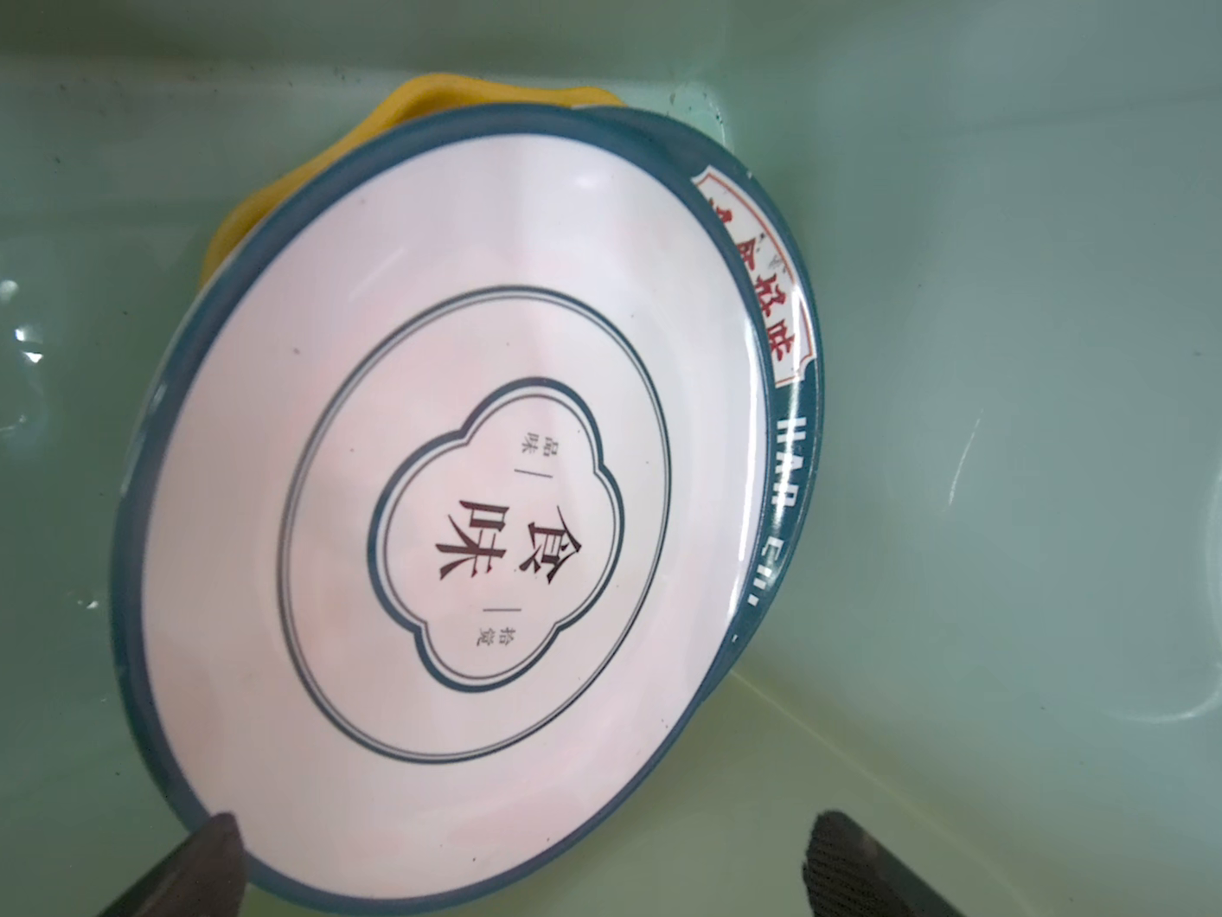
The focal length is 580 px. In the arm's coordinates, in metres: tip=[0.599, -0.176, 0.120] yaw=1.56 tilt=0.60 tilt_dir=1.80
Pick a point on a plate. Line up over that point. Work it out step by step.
Plate: at (451, 499)
Where the gripper would land: (390, 667)
Gap right in the picture ≈ 0.019 m
Gap up in the picture ≈ 0.036 m
Picture right, in the arm's axes = (cos(yaw), sin(yaw)) = (cos(1.56), sin(1.56)) = (0.011, 1.000)
Picture up, in the arm's axes = (-sin(yaw), cos(yaw)) = (-1.000, 0.011)
Move = gap right * picture right + gap up * picture up = 0.019 * (0.011, 1.000) + 0.036 * (-1.000, 0.011) = (-0.036, 0.019) m
New position = tip + move = (0.599, -0.176) + (-0.036, 0.019) = (0.563, -0.157) m
Distance to move = sqrt((-0.036)^2 + 0.019^2) = 0.041 m
Already lined up (within 0.02 m)? 0.041 >= 0.02, so no
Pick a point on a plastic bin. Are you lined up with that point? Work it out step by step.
Plastic bin: at (1057, 668)
Where the gripper would land: (390, 667)
Gap right in the picture ≈ 0.172 m
Gap up in the picture ≈ -0.018 m
Picture right, in the arm's axes = (cos(yaw), sin(yaw)) = (cos(1.56), sin(1.56)) = (0.011, 1.000)
Picture up, in the arm's axes = (-sin(yaw), cos(yaw)) = (-1.000, 0.011)
Move = gap right * picture right + gap up * picture up = 0.172 * (0.011, 1.000) + (-0.018) * (-1.000, 0.011) = (0.020, 0.172) m
New position = tip + move = (0.599, -0.176) + (0.020, 0.172) = (0.619, -0.004) m
Distance to move = sqrt(0.020^2 + 0.172^2) = 0.173 m
Lined up (within 0.02 m)? 0.173 >= 0.02, so no
